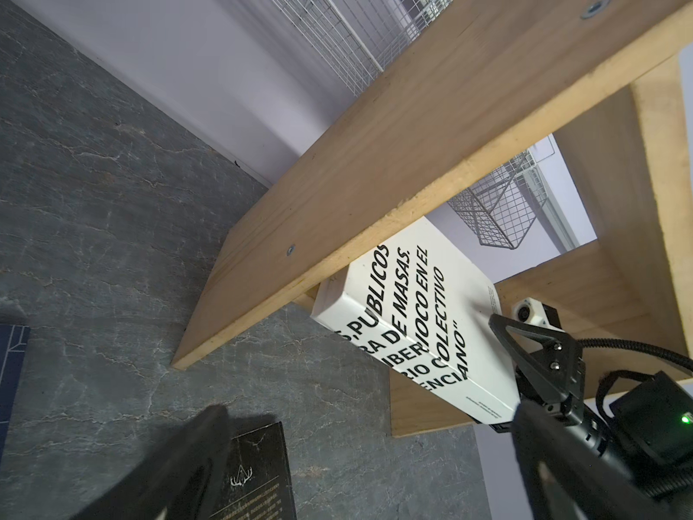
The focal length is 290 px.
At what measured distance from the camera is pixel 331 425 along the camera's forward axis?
44.8cm

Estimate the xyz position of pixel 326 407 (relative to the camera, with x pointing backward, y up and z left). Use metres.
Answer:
(-0.456, -0.212, 0.028)

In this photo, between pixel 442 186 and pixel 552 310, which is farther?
pixel 552 310

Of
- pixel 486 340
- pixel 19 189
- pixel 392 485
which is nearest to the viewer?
pixel 486 340

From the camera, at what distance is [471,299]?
297mm

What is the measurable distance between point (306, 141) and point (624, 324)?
0.542 meters

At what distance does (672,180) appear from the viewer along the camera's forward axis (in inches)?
5.30

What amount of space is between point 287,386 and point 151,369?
0.554ft

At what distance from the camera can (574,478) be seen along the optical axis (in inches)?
2.48

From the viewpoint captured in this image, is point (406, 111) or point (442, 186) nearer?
point (442, 186)

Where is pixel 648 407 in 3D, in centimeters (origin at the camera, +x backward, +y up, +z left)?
(-25.4, -12.8, -28.0)

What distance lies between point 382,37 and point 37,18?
45.0 centimetres

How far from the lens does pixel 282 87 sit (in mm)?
471

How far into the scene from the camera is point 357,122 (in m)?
0.271

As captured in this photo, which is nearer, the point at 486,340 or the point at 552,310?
the point at 486,340

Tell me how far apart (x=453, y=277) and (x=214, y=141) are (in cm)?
47.0

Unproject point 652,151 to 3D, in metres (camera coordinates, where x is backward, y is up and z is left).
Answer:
(-0.124, 0.047, -0.141)

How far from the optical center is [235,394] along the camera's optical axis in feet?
1.216

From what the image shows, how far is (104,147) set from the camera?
0.383m

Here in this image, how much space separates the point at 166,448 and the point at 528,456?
0.320 feet

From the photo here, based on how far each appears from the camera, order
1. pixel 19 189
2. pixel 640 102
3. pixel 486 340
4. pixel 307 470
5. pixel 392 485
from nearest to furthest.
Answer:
1. pixel 640 102
2. pixel 486 340
3. pixel 19 189
4. pixel 307 470
5. pixel 392 485

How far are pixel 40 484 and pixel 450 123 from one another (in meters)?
0.382

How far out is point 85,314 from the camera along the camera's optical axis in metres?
0.303
